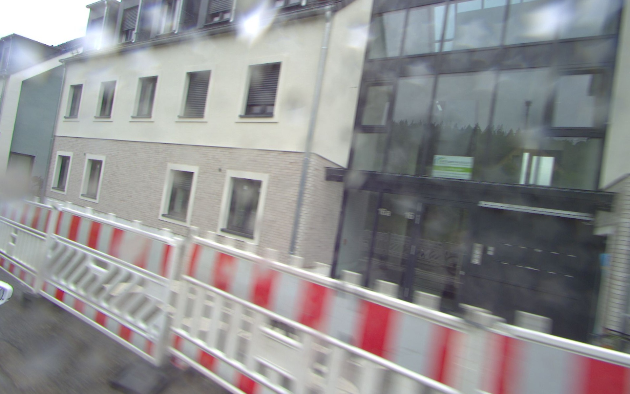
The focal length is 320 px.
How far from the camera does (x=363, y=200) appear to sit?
1012 cm

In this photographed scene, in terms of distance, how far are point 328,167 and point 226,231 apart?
305 cm

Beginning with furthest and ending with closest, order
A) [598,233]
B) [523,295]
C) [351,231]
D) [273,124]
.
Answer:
[351,231] > [273,124] > [523,295] > [598,233]

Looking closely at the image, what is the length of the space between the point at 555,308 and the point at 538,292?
362 millimetres

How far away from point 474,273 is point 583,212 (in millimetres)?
2225

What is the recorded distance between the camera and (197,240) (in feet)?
28.9

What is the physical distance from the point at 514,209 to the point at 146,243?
936cm

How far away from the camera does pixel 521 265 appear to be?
21.2 feet

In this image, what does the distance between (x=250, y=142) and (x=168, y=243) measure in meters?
3.88

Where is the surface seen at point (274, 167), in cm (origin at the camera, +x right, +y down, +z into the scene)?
(-99, -88, 764)

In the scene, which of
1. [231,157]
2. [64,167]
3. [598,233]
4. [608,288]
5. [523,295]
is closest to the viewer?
[608,288]

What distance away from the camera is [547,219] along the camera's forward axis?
637cm

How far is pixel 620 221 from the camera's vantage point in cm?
465

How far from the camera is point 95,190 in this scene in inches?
474

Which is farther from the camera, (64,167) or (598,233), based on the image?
(64,167)

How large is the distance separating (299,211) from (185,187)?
13.8ft

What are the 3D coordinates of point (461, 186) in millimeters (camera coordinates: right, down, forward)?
(2744, -342, 6142)

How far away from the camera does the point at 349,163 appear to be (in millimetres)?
8596

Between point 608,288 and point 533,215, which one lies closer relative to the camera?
point 608,288

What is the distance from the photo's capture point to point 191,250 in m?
8.83

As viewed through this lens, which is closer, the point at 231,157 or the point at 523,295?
the point at 523,295

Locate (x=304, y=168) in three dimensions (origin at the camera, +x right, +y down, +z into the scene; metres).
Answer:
(-0.26, -0.79, 7.09)

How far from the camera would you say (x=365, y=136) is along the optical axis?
9.53m
